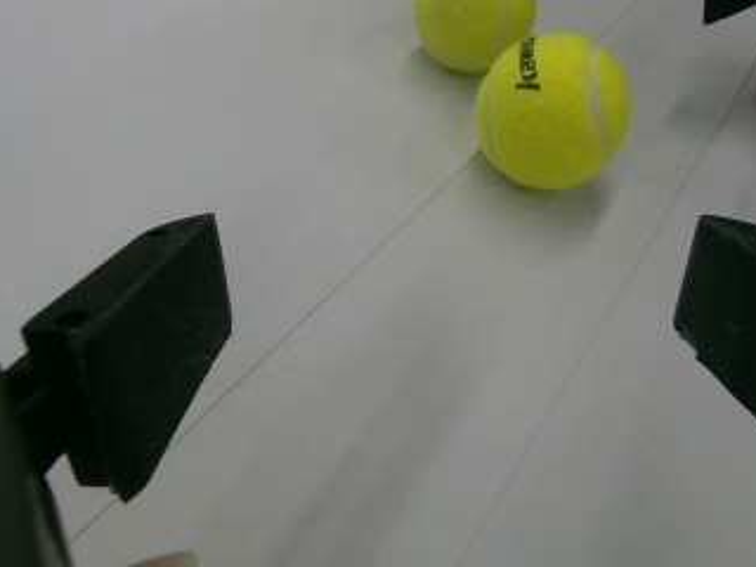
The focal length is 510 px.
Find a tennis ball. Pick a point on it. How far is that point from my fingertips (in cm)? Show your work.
Where the fingertips would meet: at (466, 313), depth ≈ 11.2 cm
Tennis ball: at (554, 102), depth ≈ 19.8 cm
Forward = object depth - fingertip depth = 19.8 - 11.2 = 8.6 cm
Right of the fingertips ≈ 4.2 cm
Down from the fingertips ≈ -7.6 cm
Straight-line distance = sqrt(forward^2 + right^2 + down^2) = sqrt(8.6^2 + 4.2^2 + (-7.6)^2) = 12.2 cm
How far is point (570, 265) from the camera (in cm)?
22.3
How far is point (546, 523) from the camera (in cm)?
16.0
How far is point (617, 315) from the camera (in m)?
0.21
